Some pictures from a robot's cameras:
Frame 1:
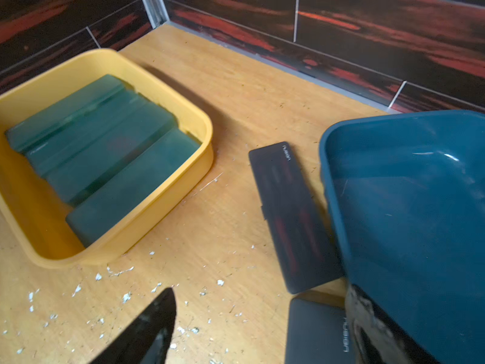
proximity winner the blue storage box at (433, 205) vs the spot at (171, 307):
The spot at (171, 307).
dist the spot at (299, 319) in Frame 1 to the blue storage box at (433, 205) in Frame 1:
24.2cm.
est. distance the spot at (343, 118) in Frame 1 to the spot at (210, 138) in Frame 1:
25.9cm.
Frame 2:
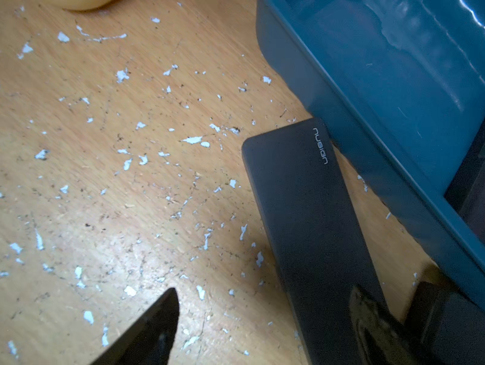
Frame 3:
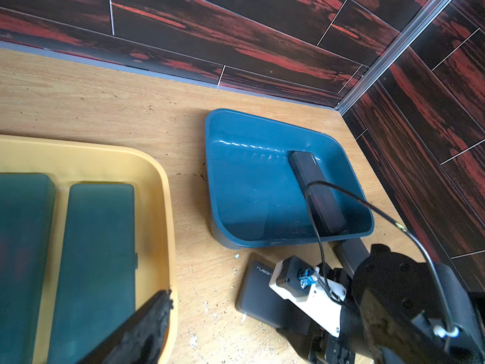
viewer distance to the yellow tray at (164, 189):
27.2cm.
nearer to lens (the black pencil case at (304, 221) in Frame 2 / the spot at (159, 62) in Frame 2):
The black pencil case at (304, 221) in Frame 2.
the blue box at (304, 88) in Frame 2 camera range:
15.8cm.
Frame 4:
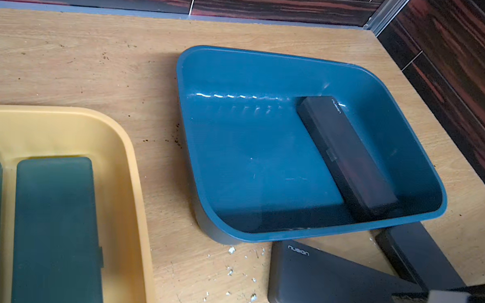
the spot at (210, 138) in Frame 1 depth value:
27.7cm.
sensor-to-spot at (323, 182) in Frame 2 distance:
15.5cm.
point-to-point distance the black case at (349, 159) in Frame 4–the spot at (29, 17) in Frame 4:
51.1cm.
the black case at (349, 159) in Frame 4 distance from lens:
43.2cm.
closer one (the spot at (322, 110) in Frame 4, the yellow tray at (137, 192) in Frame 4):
The yellow tray at (137, 192) in Frame 4.
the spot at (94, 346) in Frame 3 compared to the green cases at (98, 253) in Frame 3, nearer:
The spot at (94, 346) in Frame 3.
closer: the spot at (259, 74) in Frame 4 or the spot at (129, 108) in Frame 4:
The spot at (129, 108) in Frame 4.
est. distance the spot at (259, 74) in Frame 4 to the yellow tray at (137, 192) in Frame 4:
28.1cm.
